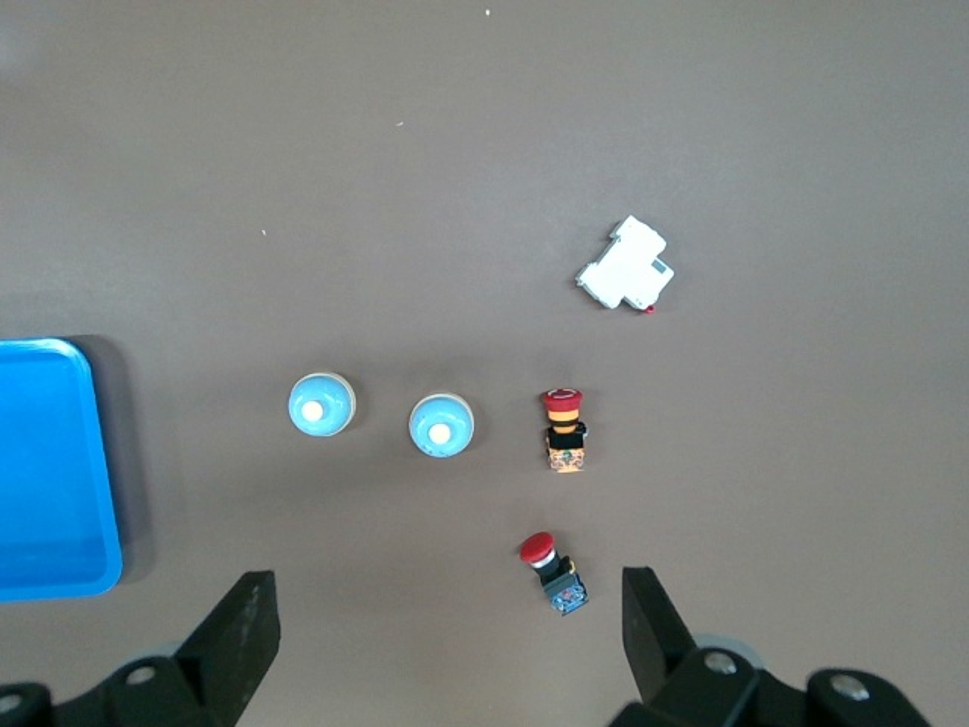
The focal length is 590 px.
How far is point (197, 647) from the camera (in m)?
0.114
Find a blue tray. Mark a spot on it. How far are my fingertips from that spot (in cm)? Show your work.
Where the fingertips would meet: pixel (449, 579), depth ≈ 16.4 cm
Blue tray: pixel (58, 529), depth ≈ 60.7 cm
Forward = object depth − fingertip depth = 60.7 − 16.4 = 44.3 cm
Right of the fingertips ≈ -43.9 cm
Down from the fingertips ≈ 11.1 cm
Distance = √(forward² + right² + down²) = √(44.3² + (-43.9)² + 11.1²) = 63.3 cm
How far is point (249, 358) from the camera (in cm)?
58.3
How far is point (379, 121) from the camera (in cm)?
54.9
